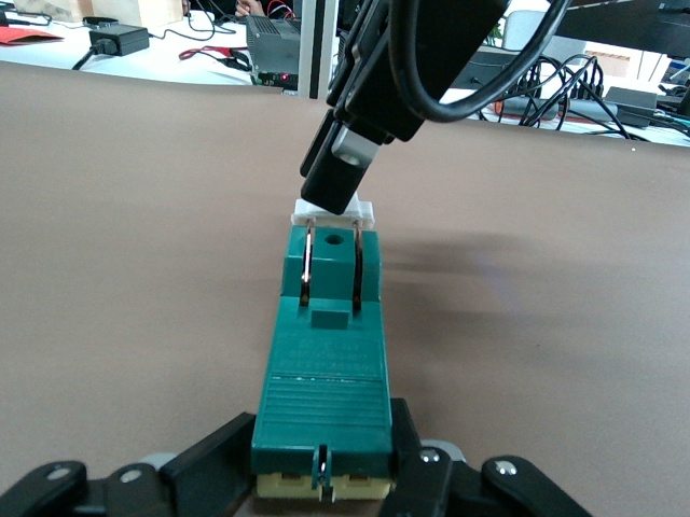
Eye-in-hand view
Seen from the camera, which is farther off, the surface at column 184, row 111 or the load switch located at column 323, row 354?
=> I think the surface at column 184, row 111.
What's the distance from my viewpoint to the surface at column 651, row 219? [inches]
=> Roughly 14.5 in from the viewpoint.
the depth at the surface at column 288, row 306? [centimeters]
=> I'd say 16.7 cm.
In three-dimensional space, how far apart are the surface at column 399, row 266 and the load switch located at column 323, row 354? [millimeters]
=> About 121 mm, straight-line.
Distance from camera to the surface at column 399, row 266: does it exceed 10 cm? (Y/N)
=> Y.
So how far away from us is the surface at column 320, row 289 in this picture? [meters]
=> It's 0.170 m away.
